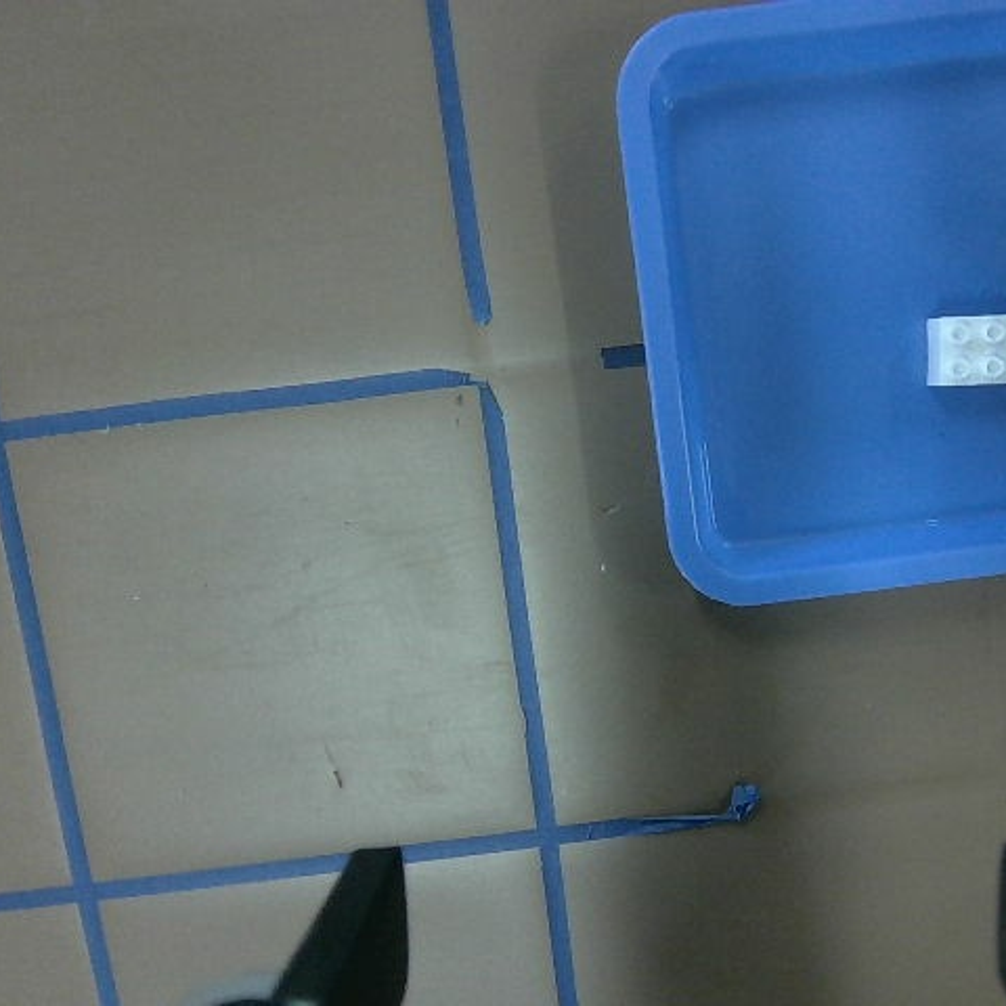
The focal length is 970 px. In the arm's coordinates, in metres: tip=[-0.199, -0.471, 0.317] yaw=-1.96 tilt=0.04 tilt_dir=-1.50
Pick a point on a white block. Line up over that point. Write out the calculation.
White block: at (983, 346)
Spot straight below the gripper: (639, 560)
Error right in the picture: about 0.163 m
Error up in the picture: about 0.100 m
Picture right, in the arm's axes = (cos(yaw), sin(yaw)) = (cos(-1.96), sin(-1.96)) = (-0.379, -0.925)
Picture up, in the arm's axes = (-sin(yaw), cos(yaw)) = (0.925, -0.379)
Move = error right * picture right + error up * picture up = 0.163 * (-0.379, -0.925) + 0.100 * (0.925, -0.379) = (0.031, -0.189) m
New position = tip + move = (-0.199, -0.471) + (0.031, -0.189) = (-0.168, -0.660) m
Distance to move = sqrt(0.031^2 + (-0.189)^2) = 0.192 m
Lined up before the move (within 0.02 m)? 0.192 >= 0.02, so no
